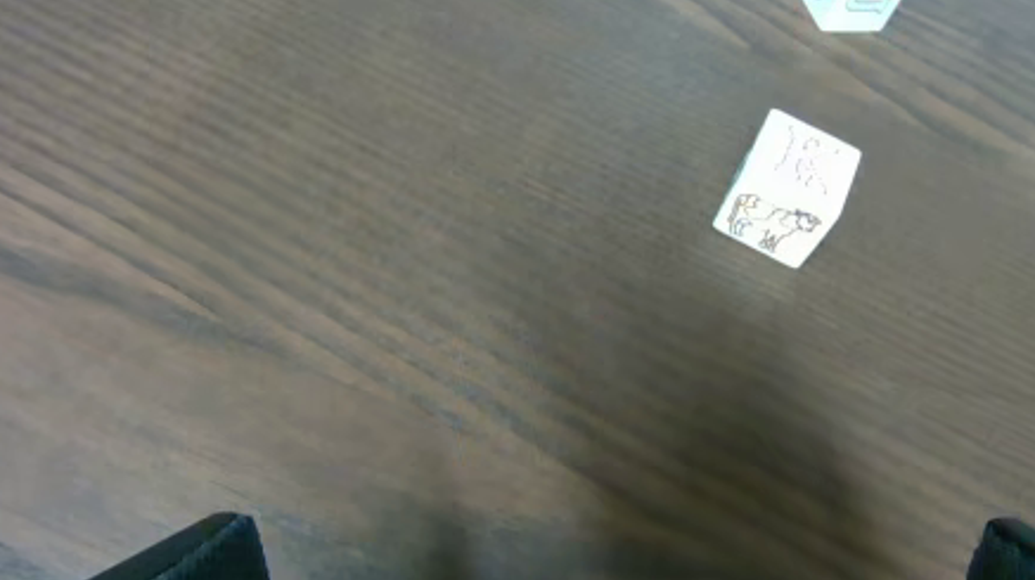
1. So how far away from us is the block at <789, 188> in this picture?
Approximately 21.9 cm.
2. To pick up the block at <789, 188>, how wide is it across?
Best guess: 3.1 cm.
